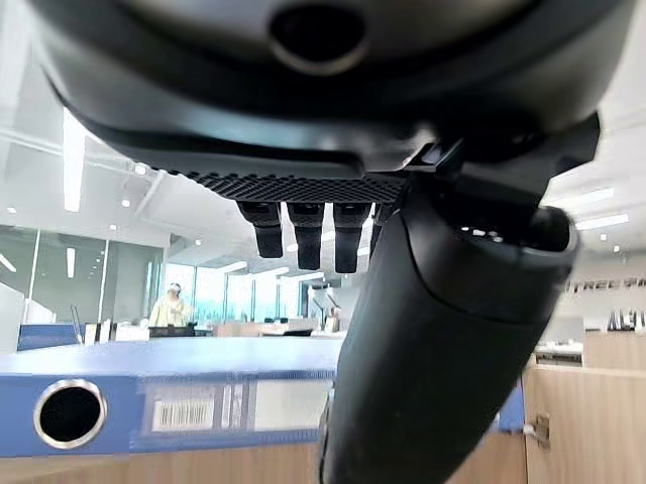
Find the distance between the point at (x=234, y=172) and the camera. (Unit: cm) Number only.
6.7

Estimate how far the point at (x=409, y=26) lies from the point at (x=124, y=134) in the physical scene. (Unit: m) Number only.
0.048

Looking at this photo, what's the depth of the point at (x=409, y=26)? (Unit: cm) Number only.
3.7

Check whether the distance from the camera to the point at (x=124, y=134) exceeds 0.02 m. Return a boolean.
True

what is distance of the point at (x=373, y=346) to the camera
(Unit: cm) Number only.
6.3

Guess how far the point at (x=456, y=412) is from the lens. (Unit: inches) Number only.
2.4

